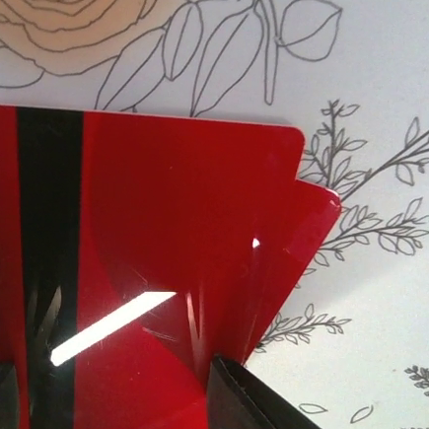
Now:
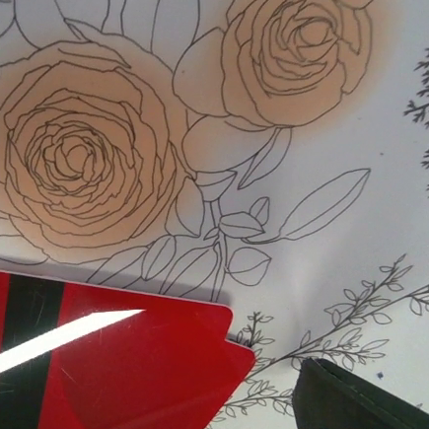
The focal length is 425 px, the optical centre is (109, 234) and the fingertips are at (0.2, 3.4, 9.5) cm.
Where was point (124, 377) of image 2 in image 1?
[175, 233]
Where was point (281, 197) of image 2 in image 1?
out of view
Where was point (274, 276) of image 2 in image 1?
[350, 37]
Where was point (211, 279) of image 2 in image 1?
[260, 61]
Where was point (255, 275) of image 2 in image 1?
[322, 42]
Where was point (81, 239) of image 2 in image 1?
[77, 34]
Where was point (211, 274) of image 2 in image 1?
[259, 53]
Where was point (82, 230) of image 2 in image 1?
[75, 21]
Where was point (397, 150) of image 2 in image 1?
out of view
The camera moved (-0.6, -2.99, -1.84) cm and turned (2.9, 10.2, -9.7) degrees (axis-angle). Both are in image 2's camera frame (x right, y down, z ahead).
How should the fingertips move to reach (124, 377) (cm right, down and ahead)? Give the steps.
Match in image 1: (175, 233)
Lens distortion: small
Corrected for the turn = (175, 233) rotated by (-2.9, -10.2, 9.7) degrees = (97, 259)
Disparity in y = 259 - 377 = -118 px
Pixels from centre = 259 - 234 = 25 px
Depth = (focal length * move down - pixels from centre * move ahead) / disparity = (425 * (-2.99) - 25 * (-1.84)) / (-118) = (-1270.75 - (-46)) / (-118) = -1224.75 / (-118) = 10.4 cm
Right of the camera = (x - centre x) * depth / focal length = (124 - 109) * 10.4 / 425 = 0.4 cm
Down from the camera = (y - centre y) * depth / focal length = (377 - 234) * 10.4 / 425 = 3.5 cm
From the fingertips = (right, down, depth) - fingertips = (0.4, 3.5, 10.4) - (0.2, 3.4, 9.5) = (0.2, 0.1, 0.9) cm
Would the fingertips close on that exact spot? maybe
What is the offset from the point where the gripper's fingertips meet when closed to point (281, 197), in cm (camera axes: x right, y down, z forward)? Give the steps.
Match in image 1: out of view, so can't triangulate
Depth ≈ 8.2 cm
Right of the camera = (x - centre x) * depth / focal length = (281 - 109) * 8.2 / 425 = 3.3 cm
Down from the camera = (y - centre y) * depth / focal length = (197 - 234) * 8.2 / 425 = -0.7 cm
From the fingertips = (right, down, depth) - fingertips = (3.3, -0.7, 8.2) - (0.2, 3.4, 9.5) = (3.1, -4.1, -1.3) cm
Would the fingertips close on that exact spot? no
